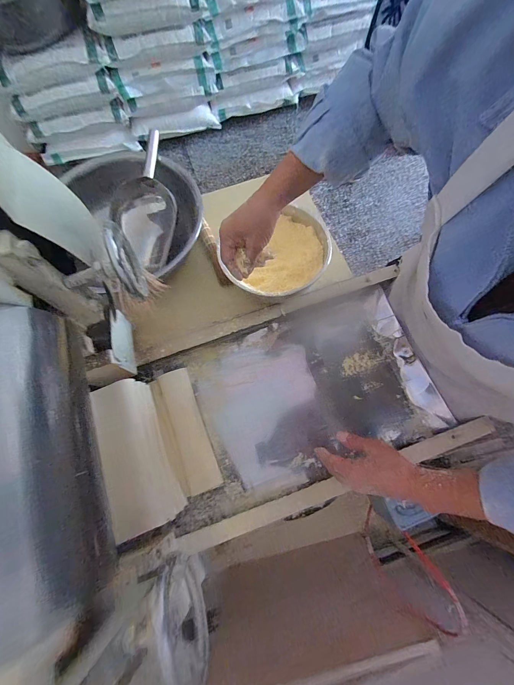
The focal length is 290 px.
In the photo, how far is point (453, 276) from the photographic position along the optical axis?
0.740 feet

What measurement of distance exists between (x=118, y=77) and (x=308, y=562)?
212.7cm

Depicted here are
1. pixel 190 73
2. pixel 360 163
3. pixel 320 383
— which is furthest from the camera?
pixel 190 73

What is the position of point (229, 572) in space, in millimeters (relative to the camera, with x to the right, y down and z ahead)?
(-96, 808, 1012)

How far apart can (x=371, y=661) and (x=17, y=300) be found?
0.84 metres

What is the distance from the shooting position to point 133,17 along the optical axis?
115.1cm

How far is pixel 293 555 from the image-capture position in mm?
1004

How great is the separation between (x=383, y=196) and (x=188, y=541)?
1.67m

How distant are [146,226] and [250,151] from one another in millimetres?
1278

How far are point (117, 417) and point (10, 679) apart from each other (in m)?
0.47

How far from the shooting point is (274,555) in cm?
101.2

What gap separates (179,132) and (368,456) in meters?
1.89

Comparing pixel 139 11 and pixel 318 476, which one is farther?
pixel 139 11

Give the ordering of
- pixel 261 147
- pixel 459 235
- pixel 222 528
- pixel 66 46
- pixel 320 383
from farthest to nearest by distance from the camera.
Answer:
1. pixel 261 147
2. pixel 66 46
3. pixel 320 383
4. pixel 222 528
5. pixel 459 235

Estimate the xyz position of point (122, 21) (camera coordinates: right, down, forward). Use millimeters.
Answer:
(-540, -1285, 1153)

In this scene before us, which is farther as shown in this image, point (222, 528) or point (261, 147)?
point (261, 147)

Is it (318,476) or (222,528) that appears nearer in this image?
(222,528)

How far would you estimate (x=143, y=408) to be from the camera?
637 mm

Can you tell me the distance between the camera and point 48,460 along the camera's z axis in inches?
15.53

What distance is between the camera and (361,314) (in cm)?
72.8

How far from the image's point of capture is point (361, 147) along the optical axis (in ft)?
1.20

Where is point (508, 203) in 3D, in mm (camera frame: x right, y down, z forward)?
(159, -88, 182)

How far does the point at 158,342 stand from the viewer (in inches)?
26.47
